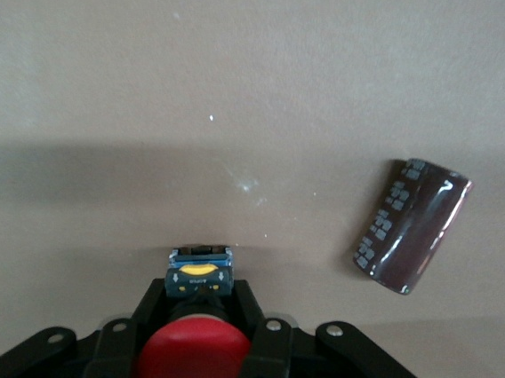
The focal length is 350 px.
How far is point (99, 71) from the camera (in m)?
0.164
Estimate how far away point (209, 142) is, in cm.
17.1
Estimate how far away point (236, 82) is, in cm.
16.8
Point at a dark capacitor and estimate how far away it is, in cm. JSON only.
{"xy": [412, 224], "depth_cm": 15.8}
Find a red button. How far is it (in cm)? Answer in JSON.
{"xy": [194, 351], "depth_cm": 10.2}
